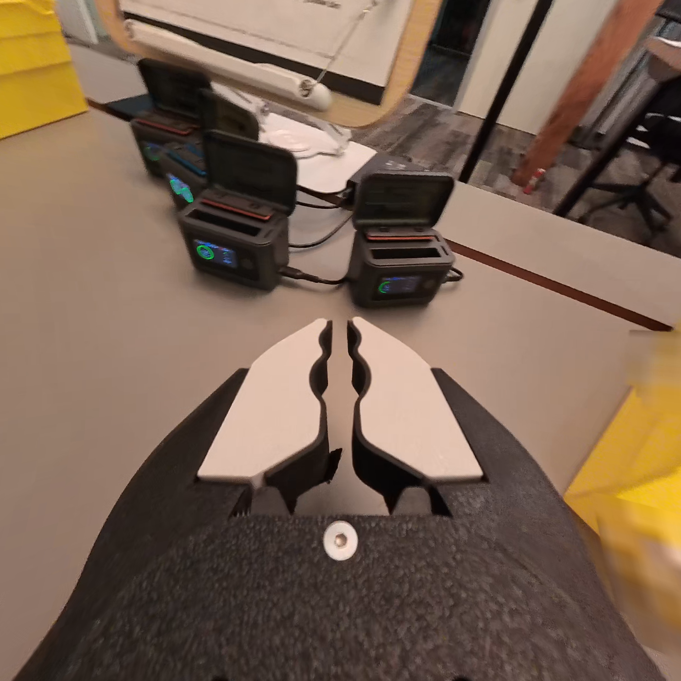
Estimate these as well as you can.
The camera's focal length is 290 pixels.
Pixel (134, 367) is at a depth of 190 millimetres.
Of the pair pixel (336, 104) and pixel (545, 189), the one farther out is pixel (545, 189).
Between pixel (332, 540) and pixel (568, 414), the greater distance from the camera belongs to pixel (568, 414).
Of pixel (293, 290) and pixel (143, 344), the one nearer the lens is pixel (143, 344).
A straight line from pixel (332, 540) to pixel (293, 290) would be 216 millimetres long.
